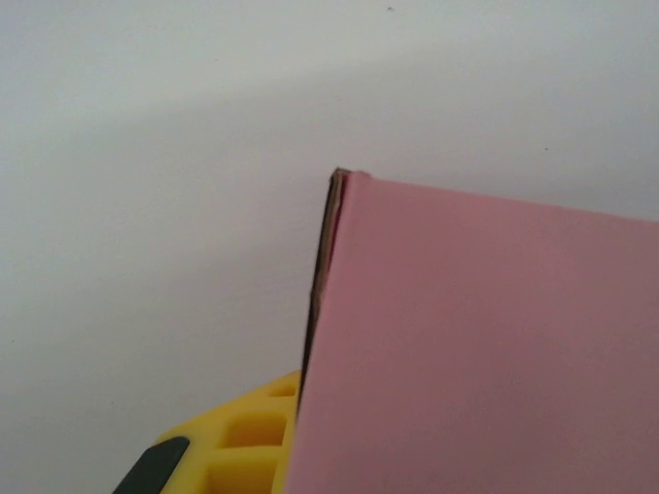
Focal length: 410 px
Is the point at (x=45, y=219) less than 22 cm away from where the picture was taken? yes
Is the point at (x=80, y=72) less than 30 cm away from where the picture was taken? yes
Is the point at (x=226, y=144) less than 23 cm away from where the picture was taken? yes
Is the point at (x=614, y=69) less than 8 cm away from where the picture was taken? no
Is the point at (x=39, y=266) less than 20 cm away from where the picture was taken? yes
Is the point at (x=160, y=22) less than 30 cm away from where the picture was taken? yes
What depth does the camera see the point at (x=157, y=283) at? 15.0 cm
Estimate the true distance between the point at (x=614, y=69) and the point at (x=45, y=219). 25.4 cm
